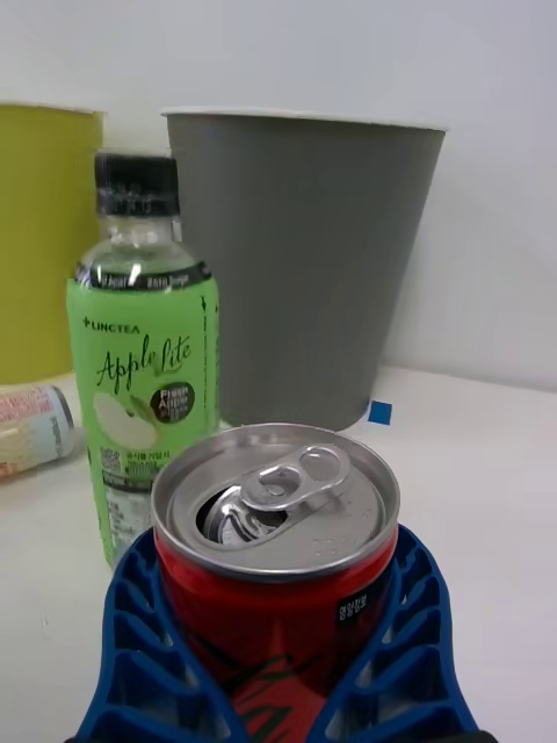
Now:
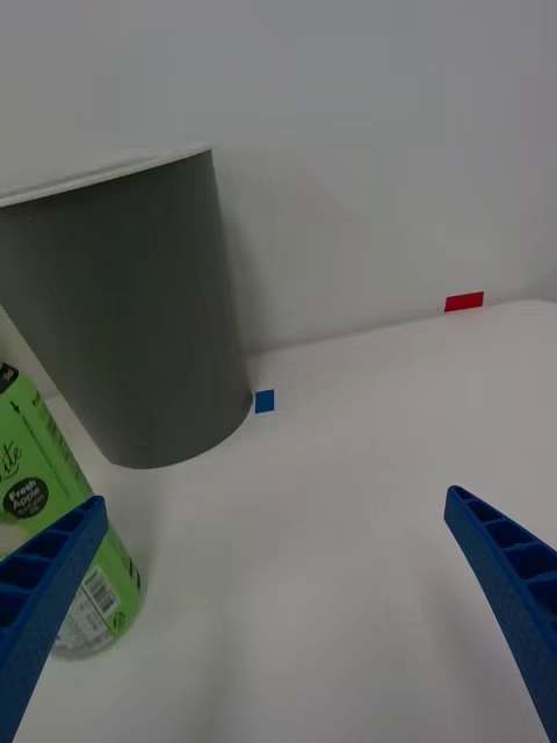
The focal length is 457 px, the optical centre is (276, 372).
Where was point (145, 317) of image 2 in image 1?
[319, 277]
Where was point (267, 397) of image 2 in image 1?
[383, 409]
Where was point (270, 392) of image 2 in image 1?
[388, 406]
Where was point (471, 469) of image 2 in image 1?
out of view
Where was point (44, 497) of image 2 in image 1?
[187, 409]
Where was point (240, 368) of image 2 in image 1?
[374, 369]
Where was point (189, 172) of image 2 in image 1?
[427, 146]
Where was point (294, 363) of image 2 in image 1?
[418, 387]
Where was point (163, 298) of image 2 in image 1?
[343, 265]
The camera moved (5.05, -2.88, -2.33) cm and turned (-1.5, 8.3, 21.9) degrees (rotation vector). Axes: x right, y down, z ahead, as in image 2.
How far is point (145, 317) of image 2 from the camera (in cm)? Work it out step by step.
In image 1: (319, 277)
Lens distortion: small
With the camera's turn undone = (319, 277) rotated by (1.5, -8.3, -21.9) degrees = (213, 268)
Parallax in x = 213 − 145 = 68 px
Pixels from centre = 213 − 276 = -63 px
Depth = (focal length × move right − pixels from centre × move ahead) ÷ parallax = (457 × 5.05 − (-63) × (-2.33)) ÷ 68 = (2307.85 − 146.79) ÷ 68 = 2161.06 ÷ 68 = 31.8 cm
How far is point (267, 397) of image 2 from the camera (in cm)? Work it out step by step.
In image 1: (383, 409)
Lens distortion: small
With the camera's turn undone = (383, 409) rotated by (1.5, -8.3, -21.9) degrees = (320, 367)
Parallax in x = 320 − 267 = 53 px
Pixels from centre = 320 − 276 = 44 px
Depth = (focal length × move right − pixels from centre × move ahead) ÷ parallax = (457 × 5.05 − 44 × (-2.33)) ÷ 53 = (2307.85 − (-102.52)) ÷ 53 = 2410.37 ÷ 53 = 45.5 cm
